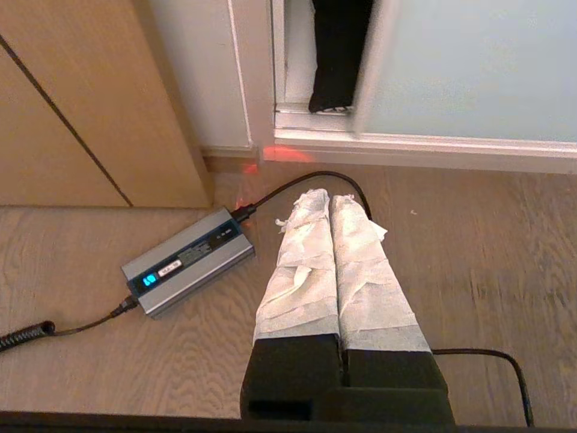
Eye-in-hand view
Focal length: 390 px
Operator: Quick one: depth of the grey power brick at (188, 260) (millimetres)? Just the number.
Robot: 704
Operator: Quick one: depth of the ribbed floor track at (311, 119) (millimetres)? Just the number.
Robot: 818
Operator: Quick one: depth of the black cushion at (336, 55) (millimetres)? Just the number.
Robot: 786
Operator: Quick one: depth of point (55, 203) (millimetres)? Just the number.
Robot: 768
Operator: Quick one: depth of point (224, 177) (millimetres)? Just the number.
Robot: 842
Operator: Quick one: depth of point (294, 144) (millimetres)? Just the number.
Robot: 814
